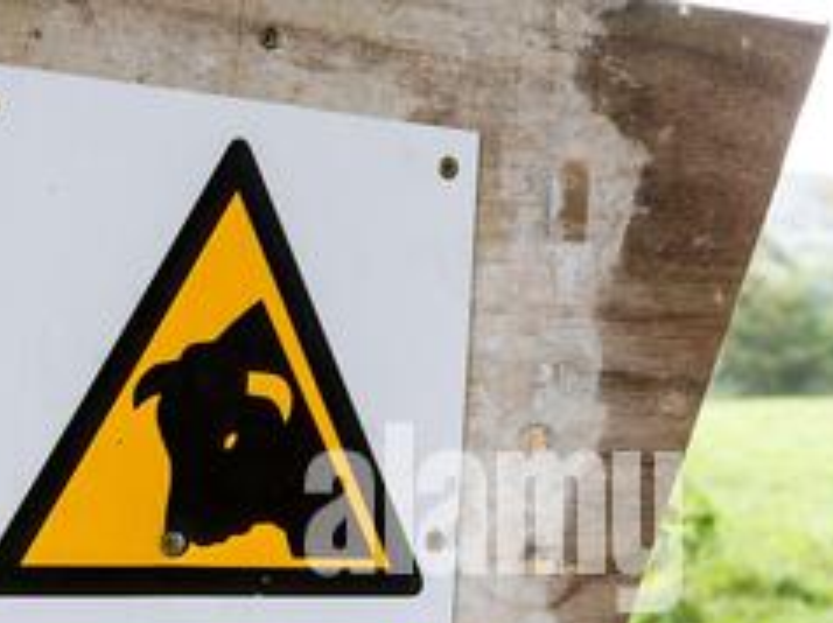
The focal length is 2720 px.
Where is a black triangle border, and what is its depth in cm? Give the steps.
Location: (113, 386)
Edges: (145, 593), (250, 148)
Size in pixels = sqrt((250 - 145)^2 + (593 - 148)^2) = 457 px
Real size ≈ 15.3 cm
Distance from the camera = focal length * real size / size in pixels = 2720 * 15.3 / 457 = 91.1 cm
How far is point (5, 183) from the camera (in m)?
0.894
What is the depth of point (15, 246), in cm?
89.7
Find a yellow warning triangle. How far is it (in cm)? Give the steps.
Location: (211, 439)
Edges: (162, 593), (250, 148)
Size in pixels = sqrt((250 - 162)^2 + (593 - 148)^2) = 454 px
Real size ≈ 15.4 cm
Distance from the camera = focal length * real size / size in pixels = 2720 * 15.4 / 454 = 92.3 cm
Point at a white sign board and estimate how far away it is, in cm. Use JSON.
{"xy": [187, 537], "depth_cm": 92.4}
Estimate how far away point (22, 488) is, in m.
0.901
